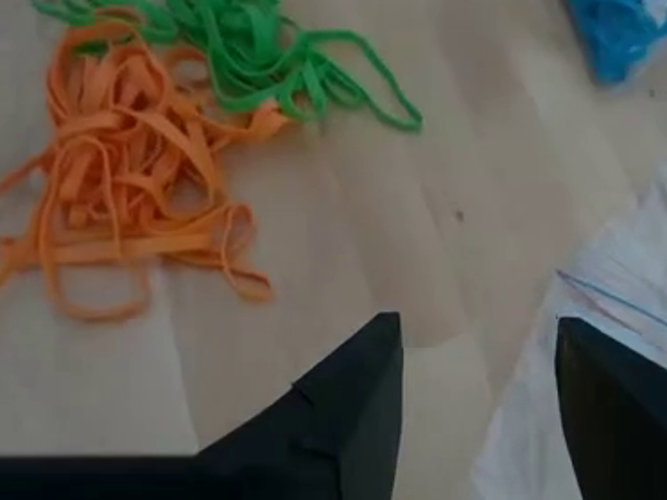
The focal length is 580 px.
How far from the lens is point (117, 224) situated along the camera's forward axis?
25.2cm

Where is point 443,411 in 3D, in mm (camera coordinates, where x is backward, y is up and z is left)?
(-256, -72, -50)

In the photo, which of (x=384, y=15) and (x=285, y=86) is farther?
(x=384, y=15)

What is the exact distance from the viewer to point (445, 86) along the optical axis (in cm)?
32.3

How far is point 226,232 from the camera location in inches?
10.41

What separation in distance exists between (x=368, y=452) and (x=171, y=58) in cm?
26.2

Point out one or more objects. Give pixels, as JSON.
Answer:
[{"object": "orange rubber bands", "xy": [110, 187]}, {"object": "green rubber bands", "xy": [244, 42]}]

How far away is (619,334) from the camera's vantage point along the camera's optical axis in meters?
0.28

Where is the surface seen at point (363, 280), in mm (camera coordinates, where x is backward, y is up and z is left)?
(-273, -14, -15)

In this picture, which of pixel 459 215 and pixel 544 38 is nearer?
pixel 459 215

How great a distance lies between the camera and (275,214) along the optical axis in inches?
10.96

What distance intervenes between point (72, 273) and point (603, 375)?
8.98 inches

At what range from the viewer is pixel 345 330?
0.863 feet

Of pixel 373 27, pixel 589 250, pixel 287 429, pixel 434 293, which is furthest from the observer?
pixel 373 27

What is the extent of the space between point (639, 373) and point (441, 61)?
286mm

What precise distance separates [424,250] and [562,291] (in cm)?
7.6

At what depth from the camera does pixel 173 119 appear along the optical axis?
266 mm

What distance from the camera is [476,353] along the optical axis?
10.55 inches
